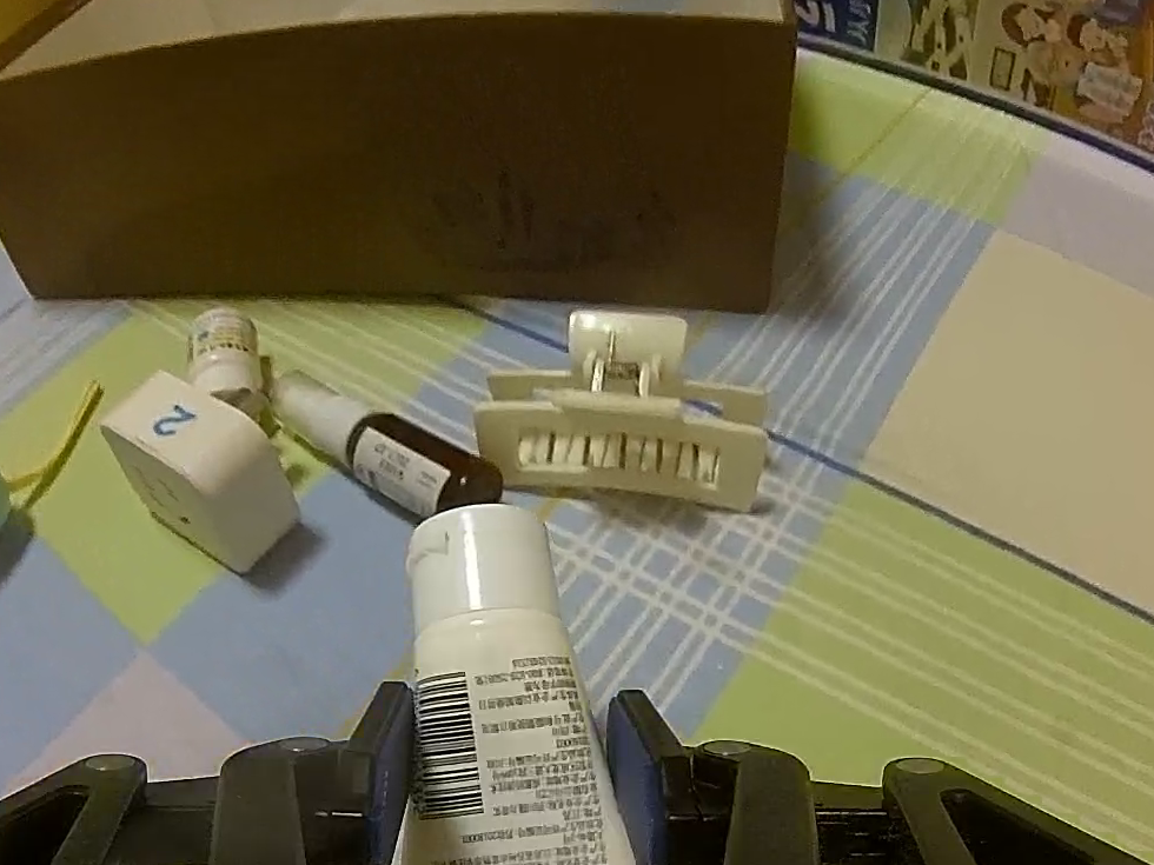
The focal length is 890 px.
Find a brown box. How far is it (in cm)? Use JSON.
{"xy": [445, 84], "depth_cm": 26.3}
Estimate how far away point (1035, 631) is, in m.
0.225
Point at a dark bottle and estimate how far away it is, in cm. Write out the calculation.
Position in the image: (393, 456)
Opposite edges: (365, 483), (399, 416)
Apparent size = sqrt((399 - 365)^2 + (483 - 416)^2) = 75 px
Physical size: about 2.3 cm
Depth = focal length * physical size / apparent size = 890 * 2.3 / 75 = 27.3 cm
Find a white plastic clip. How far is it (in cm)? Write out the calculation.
Position in the image: (603, 424)
Opposite edges: (490, 390), (762, 419)
Apparent size = sqrt((762 - 490)^2 + (419 - 390)^2) = 274 px
Physical size: about 8.4 cm
Depth = focal length * physical size / apparent size = 890 * 8.4 / 274 = 27.3 cm
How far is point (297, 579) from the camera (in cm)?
26.2
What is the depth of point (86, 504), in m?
0.290
